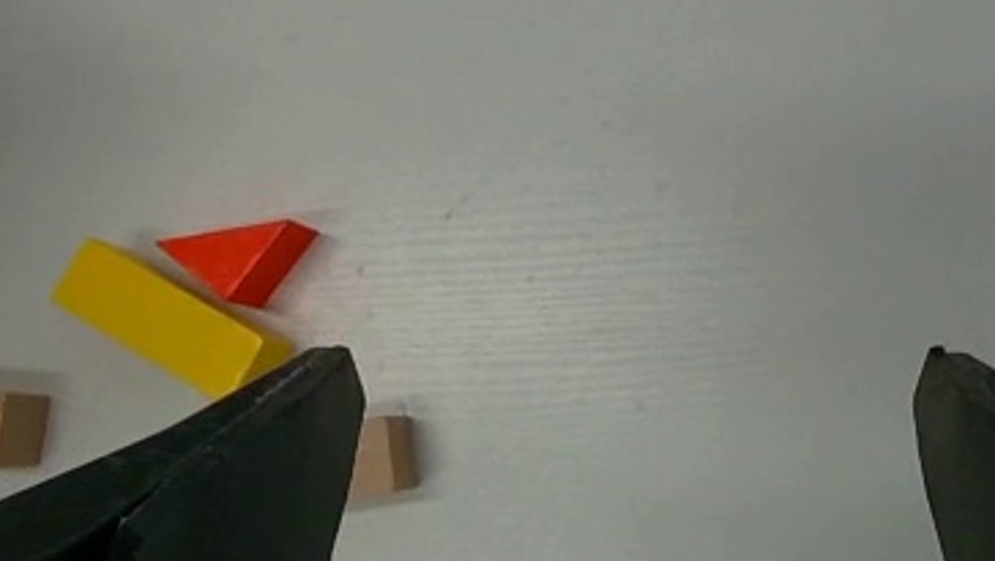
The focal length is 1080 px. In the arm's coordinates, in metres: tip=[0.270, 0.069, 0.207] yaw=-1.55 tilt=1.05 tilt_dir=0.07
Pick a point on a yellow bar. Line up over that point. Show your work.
Yellow bar: at (107, 288)
Where the gripper would land: (696, 410)
Gap right in the image ~ -0.193 m
Gap up in the image ~ 0.039 m
Image right, in the arm's axes = (cos(yaw), sin(yaw)) = (cos(-1.55), sin(-1.55)) = (0.021, -1.000)
Image up, in the arm's axes = (-sin(yaw), cos(yaw)) = (1.000, 0.021)
Move = gap right * image right + gap up * image up = -0.193 * (0.021, -1.000) + 0.039 * (1.000, 0.021) = (0.035, 0.194) m
Target = tip + move = (0.270, 0.069) + (0.035, 0.194) = (0.305, 0.263) m
Distance to move = sqrt(0.035**2 + 0.194**2) = 0.197 m
Already lined up (within 0.02 m)? 0.197 >= 0.02, so no
